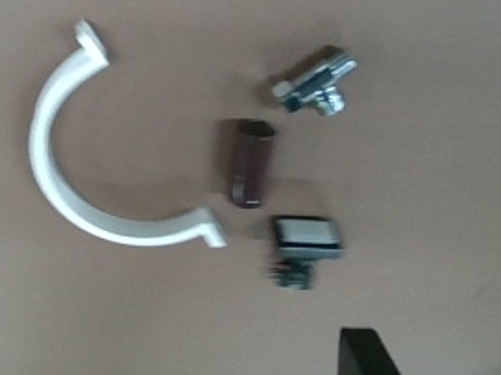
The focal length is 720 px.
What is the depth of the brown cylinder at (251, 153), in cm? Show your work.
Real size ≈ 6.5 cm
Edges: (243, 205), (257, 120)
Size in pixels = sqrt((257 - 243)^2 + (205 - 120)^2) = 86 px
Depth = focal length * real size / size in pixels = 720 * 6.5 / 86 = 54.4 cm
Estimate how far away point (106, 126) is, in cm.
52.9
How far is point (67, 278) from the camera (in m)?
0.581
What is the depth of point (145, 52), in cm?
50.8
